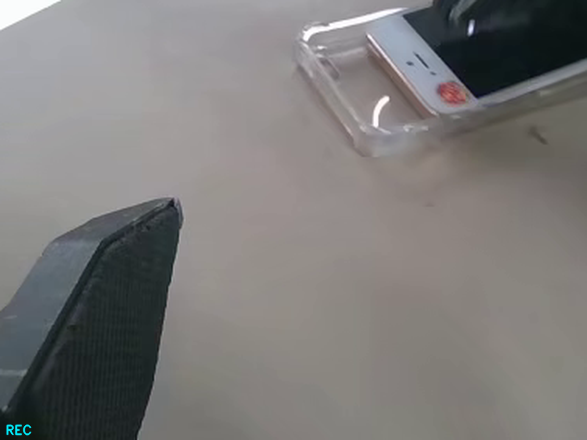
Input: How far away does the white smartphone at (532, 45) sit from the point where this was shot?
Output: That's 8.3 inches.
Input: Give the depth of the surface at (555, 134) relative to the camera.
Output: Estimated at 7.8 inches.
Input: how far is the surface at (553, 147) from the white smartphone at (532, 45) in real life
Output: The distance is about 1.7 inches.
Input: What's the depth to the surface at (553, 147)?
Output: About 7.6 inches from the camera.
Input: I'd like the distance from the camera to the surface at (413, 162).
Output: Maybe 7.4 inches.
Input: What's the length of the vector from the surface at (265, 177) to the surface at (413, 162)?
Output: That's roughly 1.8 inches.
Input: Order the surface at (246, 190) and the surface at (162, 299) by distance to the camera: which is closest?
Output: Should be the surface at (162, 299).
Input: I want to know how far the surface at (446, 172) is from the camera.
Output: Somewhere near 7.3 inches.
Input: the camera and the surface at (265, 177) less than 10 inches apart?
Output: yes
